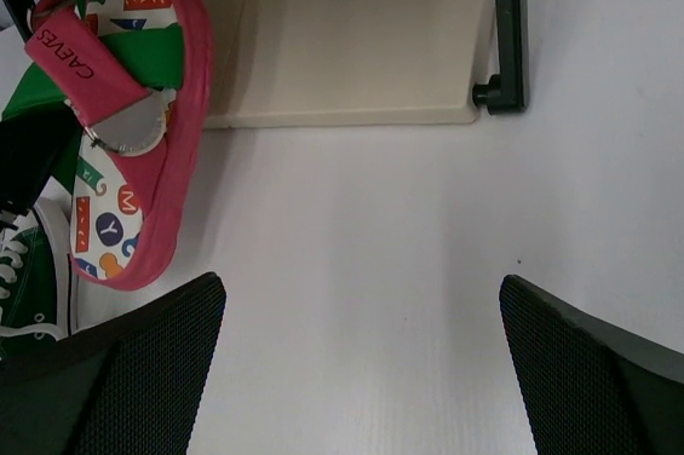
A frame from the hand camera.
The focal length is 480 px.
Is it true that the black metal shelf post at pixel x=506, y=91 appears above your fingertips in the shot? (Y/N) Y
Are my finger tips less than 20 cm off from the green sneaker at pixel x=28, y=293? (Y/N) N
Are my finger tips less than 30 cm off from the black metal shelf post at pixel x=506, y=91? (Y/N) Y
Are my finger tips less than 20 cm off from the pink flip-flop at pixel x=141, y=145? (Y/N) N
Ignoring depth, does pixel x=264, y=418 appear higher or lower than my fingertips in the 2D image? lower
